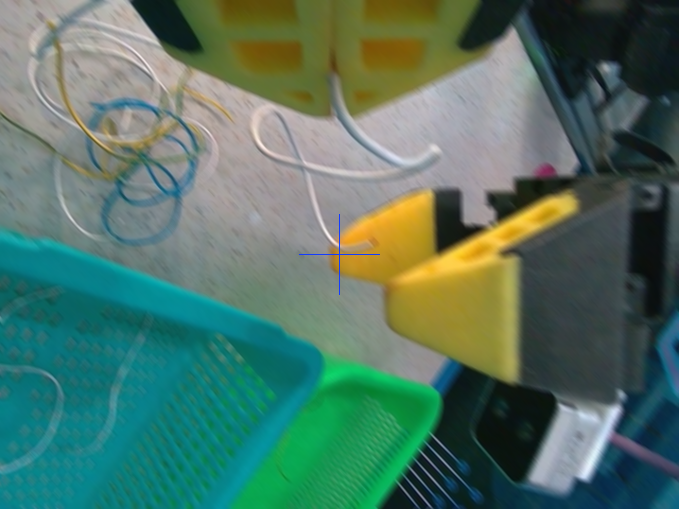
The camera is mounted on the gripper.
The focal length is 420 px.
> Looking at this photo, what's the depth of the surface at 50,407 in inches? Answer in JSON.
{"value_in": 11.7}
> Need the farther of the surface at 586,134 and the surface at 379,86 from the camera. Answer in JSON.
{"value": "surface at 586,134"}
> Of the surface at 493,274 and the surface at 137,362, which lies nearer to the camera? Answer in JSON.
{"value": "surface at 493,274"}
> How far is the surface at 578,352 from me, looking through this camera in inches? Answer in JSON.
{"value_in": 4.3}
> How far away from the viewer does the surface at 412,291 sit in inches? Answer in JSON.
{"value_in": 4.6}
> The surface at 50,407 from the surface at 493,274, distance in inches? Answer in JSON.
{"value_in": 13.0}
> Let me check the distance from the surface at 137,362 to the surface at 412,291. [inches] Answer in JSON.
{"value_in": 11.1}
